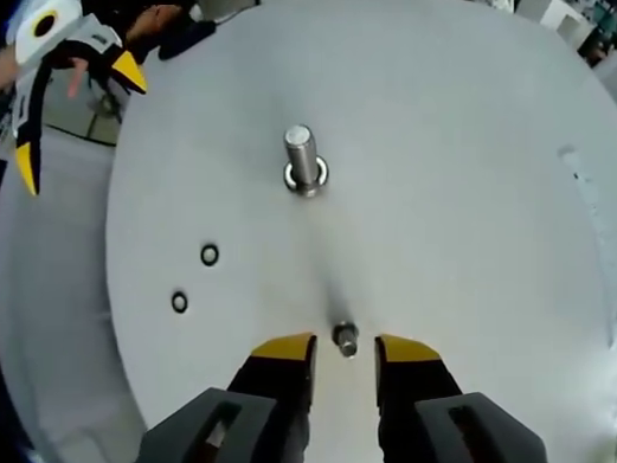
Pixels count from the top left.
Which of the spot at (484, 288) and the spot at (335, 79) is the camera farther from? the spot at (335, 79)
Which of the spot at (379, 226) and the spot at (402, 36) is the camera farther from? the spot at (402, 36)
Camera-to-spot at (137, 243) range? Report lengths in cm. 21.7 centimeters
